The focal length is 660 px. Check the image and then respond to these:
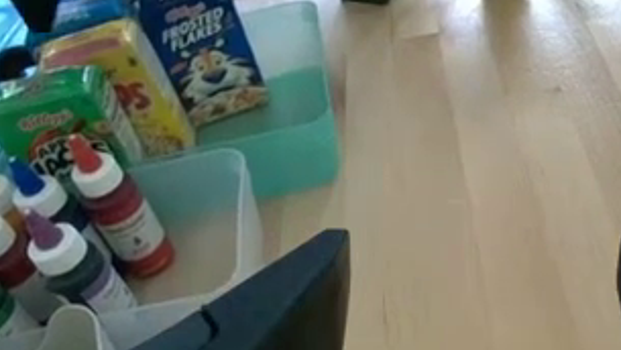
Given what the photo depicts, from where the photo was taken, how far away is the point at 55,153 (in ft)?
1.61

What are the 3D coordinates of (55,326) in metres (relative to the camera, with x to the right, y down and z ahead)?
(-0.135, 0.082, 0.388)

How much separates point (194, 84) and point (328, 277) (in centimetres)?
51.1

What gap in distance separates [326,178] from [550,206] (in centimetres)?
17.3

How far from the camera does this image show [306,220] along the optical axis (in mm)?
500

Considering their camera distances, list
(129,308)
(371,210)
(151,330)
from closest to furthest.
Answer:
(151,330)
(129,308)
(371,210)

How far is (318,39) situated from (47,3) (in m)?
0.25

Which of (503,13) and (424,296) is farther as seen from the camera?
(503,13)

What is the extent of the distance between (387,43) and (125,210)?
309 millimetres

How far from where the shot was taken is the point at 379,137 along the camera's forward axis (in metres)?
0.55

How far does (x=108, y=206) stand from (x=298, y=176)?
135 millimetres

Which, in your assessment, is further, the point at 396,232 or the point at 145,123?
the point at 145,123

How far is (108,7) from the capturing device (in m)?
0.54

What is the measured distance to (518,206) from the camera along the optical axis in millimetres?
456

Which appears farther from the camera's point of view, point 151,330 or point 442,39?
point 442,39

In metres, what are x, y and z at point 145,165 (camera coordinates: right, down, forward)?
(-0.113, -0.007, 0.490)

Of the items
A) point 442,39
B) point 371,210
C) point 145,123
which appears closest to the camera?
point 371,210

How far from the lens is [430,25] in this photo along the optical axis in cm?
65.1

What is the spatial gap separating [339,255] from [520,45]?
54.4cm

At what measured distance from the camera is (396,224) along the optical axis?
1.559ft

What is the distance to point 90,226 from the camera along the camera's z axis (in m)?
0.47

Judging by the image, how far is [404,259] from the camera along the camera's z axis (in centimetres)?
45.1

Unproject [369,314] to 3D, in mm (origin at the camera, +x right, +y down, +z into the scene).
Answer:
(39, 89, 427)
